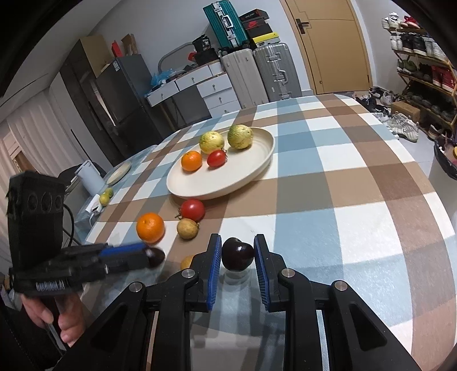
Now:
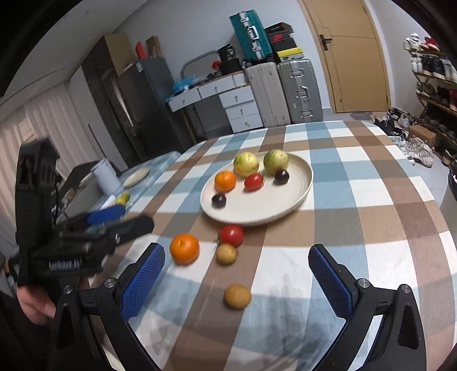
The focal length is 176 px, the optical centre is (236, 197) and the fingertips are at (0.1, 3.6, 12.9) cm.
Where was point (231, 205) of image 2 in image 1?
[194, 181]
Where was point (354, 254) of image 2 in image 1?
[321, 219]
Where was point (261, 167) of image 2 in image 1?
[227, 145]
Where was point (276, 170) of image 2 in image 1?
[240, 145]
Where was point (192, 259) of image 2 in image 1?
[158, 237]
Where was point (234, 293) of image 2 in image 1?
[187, 265]
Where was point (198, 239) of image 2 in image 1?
[162, 218]
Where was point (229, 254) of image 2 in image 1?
[187, 227]
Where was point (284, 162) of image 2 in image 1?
[247, 135]
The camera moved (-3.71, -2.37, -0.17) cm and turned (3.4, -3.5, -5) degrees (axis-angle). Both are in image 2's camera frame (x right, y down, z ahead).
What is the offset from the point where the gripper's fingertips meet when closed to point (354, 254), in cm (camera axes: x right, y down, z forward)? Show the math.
Match in image 1: (321, 219)
Lens distortion: too large to triangulate
Depth ≈ 15.0 cm
Right of the camera ≈ 12.5 cm
Down from the camera ≈ 6.1 cm
From the fingertips = (right, down, depth) - fingertips = (12.5, 6.1, 15.0) - (0.1, 3.6, 12.9) = (12.4, 2.5, 2.1) cm
Is that point where the fingertips would close? no
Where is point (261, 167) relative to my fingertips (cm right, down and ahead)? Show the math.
Match in image 1: (227, 145)
Lens distortion: small
With the camera's turn undone = (227, 145) rotated by (-3.4, 3.5, 5) degrees = (242, 156)
Shift in x = 242 - 261 = -19 px
Pixels from centre = 242 - 236 = 6 px
Depth = (focal length × move right - pixels from centre × move ahead) / shift = (176 × (-3.71) - 6 × (-0.17)) / (-19) = (-652.96 - (-1.02)) / (-19) = -651.94 / (-19) = 34.3 cm
Right of the camera = (x - centre x) × depth / focal length = (261 - 236) × 34.3 / 176 = 4.9 cm
Down from the camera = (y - centre y) × depth / focal length = (167 - 197) × 34.3 / 176 = -5.8 cm
From the fingertips = (right, down, depth) - fingertips = (4.9, -5.8, 34.3) - (0.1, 3.6, 12.9) = (4.8, -9.4, 21.4) cm
Is that point where the fingertips would close? no
